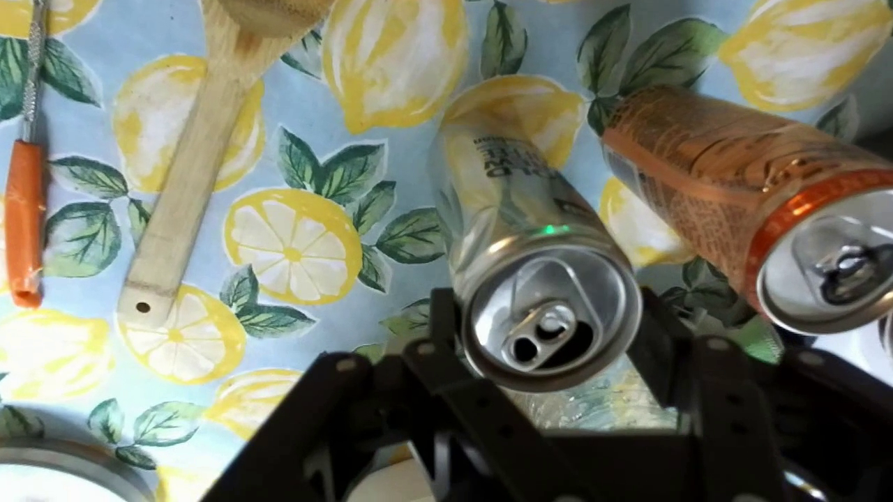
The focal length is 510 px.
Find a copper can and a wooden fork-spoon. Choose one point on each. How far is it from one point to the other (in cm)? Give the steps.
Copper can: pixel (753, 167), depth: about 16.8 cm
Wooden fork-spoon: pixel (182, 189), depth: about 27.1 cm
Offset across the image: about 24.1 cm
Depth offset = 27.1 - 16.8 = 10.3 cm
Total distance = sqrt(offset across the image^2 + depth offset^2) = sqrt(24.1^2 + 10.3^2) = 26.2 cm
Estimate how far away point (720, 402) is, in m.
0.094
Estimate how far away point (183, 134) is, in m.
0.259
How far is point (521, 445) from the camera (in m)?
0.083
